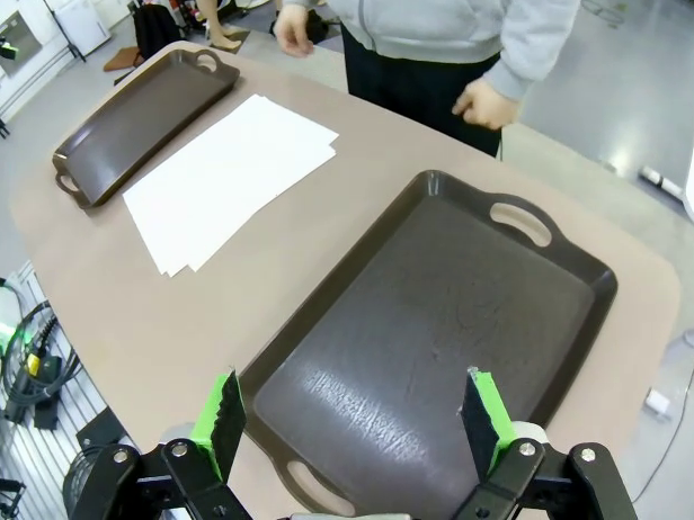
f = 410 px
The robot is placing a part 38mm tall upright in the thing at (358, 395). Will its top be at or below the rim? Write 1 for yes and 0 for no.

0

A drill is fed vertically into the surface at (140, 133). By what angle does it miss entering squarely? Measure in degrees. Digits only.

1

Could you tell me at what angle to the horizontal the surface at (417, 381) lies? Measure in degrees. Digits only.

1

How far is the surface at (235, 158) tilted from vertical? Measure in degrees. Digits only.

90

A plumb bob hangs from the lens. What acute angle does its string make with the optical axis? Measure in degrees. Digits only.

30

